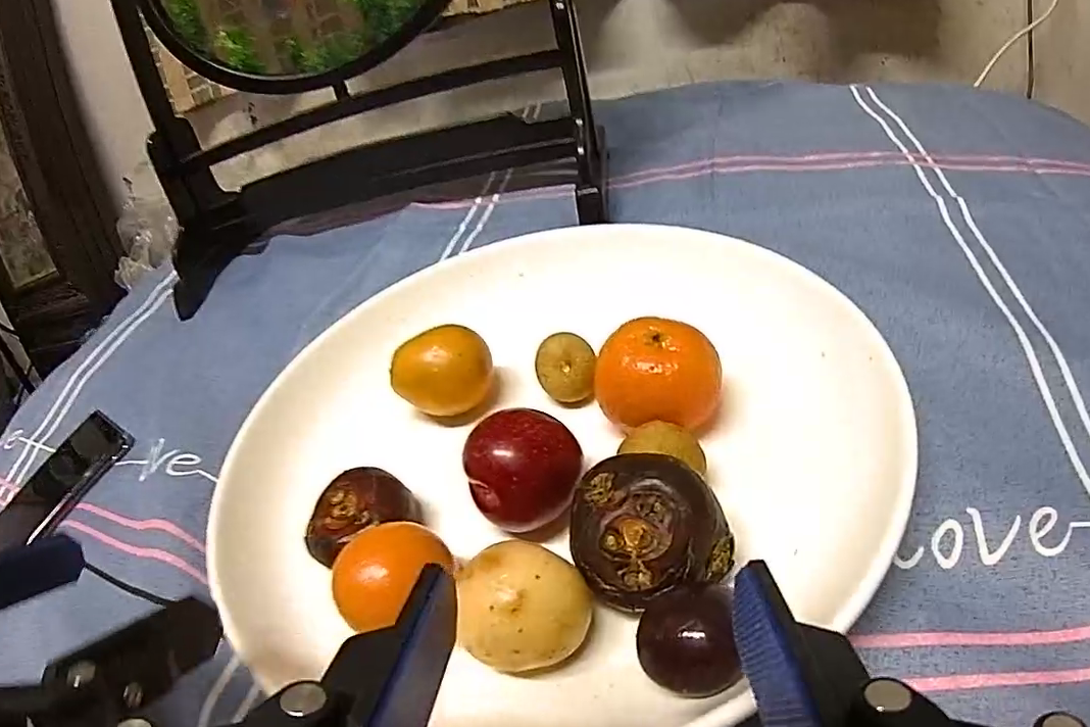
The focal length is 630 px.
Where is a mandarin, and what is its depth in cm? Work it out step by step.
Pixel: (659, 374)
Endpoints: (594, 372), (723, 378)
Size in the image = √((723 - 594)² + (378 - 372)²) = 129 px
Real size ≈ 4.5 cm
Distance from the camera = focal length · real size / size in the image = 630 · 4.5 / 129 = 22.0 cm
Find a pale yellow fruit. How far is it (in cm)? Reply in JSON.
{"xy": [524, 607], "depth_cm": 15.2}
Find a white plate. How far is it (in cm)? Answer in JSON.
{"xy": [811, 322], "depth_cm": 23.5}
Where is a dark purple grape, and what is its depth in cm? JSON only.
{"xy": [690, 639], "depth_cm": 14.2}
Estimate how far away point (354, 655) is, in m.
0.087
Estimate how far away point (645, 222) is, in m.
0.363
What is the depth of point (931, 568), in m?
0.172
